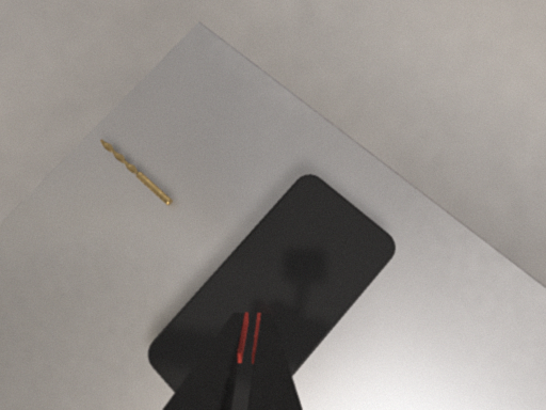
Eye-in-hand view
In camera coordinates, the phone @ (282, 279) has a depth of 18.2 cm.
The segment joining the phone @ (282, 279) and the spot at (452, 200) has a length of 86.4 cm.
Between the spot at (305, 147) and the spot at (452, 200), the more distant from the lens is the spot at (452, 200).
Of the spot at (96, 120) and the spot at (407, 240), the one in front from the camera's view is the spot at (407, 240).
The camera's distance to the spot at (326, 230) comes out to 18.5 cm.
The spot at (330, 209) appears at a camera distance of 18.7 cm.
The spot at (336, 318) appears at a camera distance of 17.5 cm.
